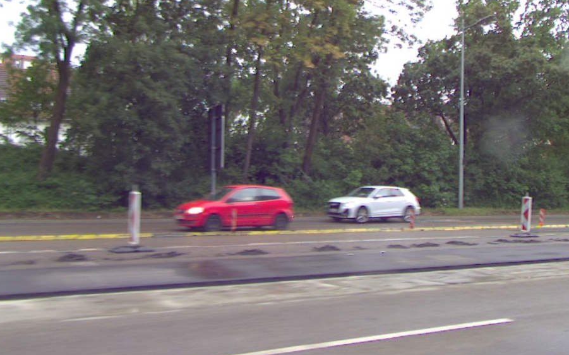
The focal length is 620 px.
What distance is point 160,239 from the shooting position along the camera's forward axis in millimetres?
15338

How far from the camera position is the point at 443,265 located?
12311 millimetres

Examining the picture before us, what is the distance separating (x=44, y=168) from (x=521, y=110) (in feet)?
98.2

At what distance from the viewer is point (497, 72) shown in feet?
115

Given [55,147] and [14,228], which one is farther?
[55,147]

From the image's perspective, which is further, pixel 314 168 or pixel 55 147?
pixel 314 168

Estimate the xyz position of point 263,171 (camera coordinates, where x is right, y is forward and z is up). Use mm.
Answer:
(-1096, 31864, 319)

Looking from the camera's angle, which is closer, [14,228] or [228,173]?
[14,228]

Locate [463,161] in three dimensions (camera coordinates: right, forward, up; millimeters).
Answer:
(10049, 35385, 888)

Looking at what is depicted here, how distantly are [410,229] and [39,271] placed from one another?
12783 mm

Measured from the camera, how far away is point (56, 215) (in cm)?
2134

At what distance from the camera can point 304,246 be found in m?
14.0

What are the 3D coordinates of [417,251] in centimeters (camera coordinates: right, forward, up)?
(290, 1368, -157)

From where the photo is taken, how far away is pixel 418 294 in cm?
843

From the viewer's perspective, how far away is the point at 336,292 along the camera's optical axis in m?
8.40

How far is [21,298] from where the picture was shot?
25.7 ft

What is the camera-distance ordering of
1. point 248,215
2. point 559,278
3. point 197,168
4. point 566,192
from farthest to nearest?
1. point 566,192
2. point 197,168
3. point 248,215
4. point 559,278

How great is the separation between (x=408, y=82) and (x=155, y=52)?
19.0 metres

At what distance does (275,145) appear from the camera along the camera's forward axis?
97.9 ft

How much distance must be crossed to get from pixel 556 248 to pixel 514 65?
21396 millimetres

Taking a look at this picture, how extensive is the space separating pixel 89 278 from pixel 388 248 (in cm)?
713

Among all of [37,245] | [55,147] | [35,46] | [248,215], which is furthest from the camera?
[55,147]

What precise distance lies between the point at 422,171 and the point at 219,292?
25.8m
